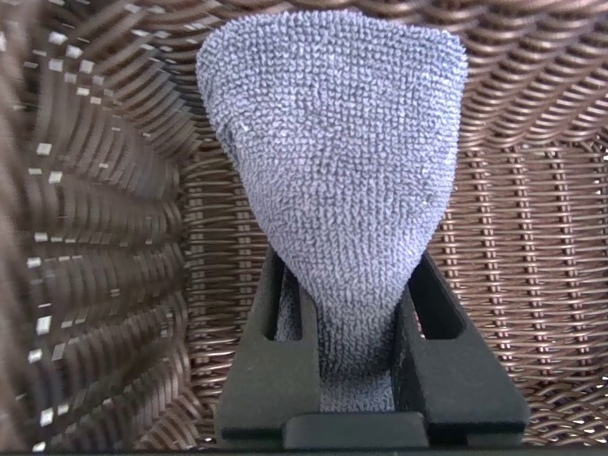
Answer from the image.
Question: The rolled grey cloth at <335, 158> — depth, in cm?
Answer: 8.5 centimetres.

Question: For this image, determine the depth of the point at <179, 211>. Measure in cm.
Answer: 19.0 centimetres.

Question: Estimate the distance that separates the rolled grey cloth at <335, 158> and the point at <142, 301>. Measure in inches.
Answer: 4.2 inches.

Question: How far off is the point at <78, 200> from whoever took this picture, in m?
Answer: 0.122 metres.

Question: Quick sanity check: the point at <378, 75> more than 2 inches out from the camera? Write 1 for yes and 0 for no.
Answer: 1

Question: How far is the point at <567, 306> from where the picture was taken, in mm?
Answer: 210 millimetres.

